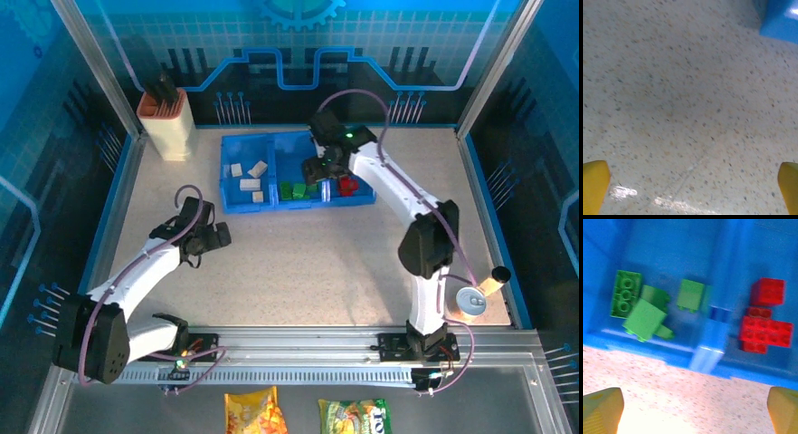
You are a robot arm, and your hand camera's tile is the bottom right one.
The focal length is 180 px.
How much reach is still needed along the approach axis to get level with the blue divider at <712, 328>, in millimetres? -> ~74 millimetres
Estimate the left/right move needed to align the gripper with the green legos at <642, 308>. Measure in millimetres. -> left 60 millimetres
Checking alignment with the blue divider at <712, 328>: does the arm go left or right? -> right
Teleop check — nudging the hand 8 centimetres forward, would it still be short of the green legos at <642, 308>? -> yes
